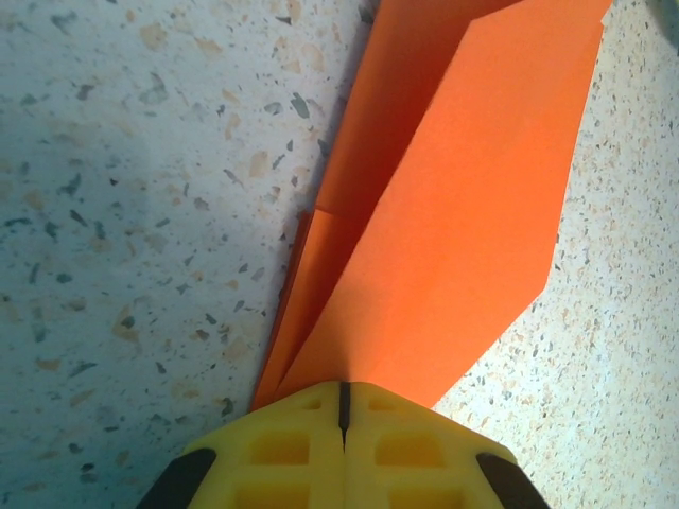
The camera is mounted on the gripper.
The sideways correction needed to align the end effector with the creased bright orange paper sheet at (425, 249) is 20mm right.
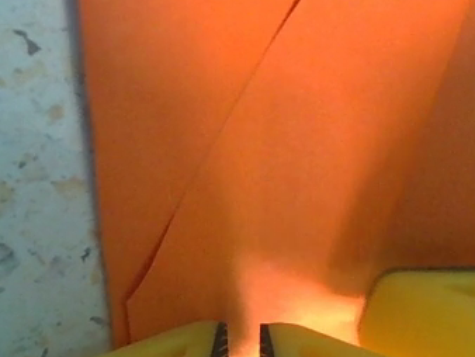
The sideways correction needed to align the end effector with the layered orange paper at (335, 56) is 14mm right.
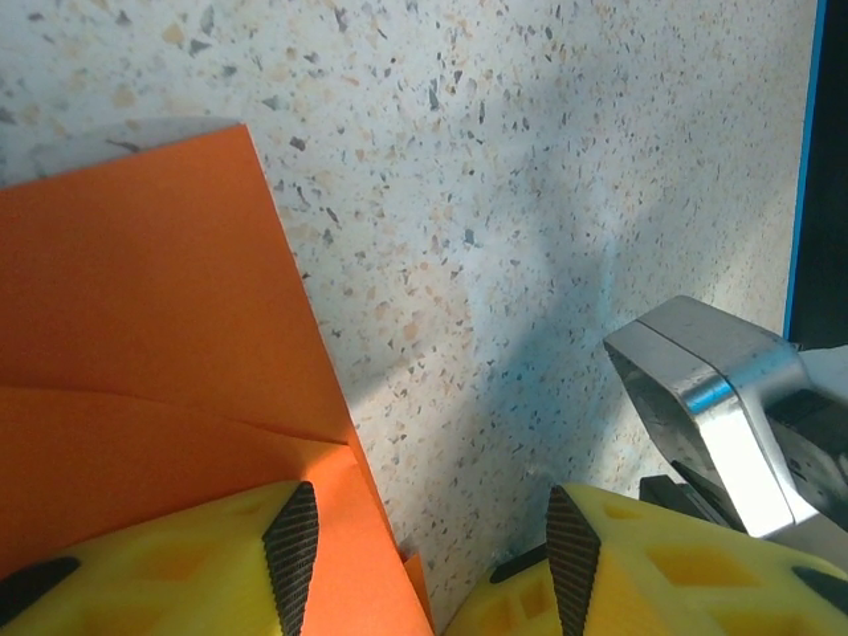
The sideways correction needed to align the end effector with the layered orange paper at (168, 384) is 38mm left.
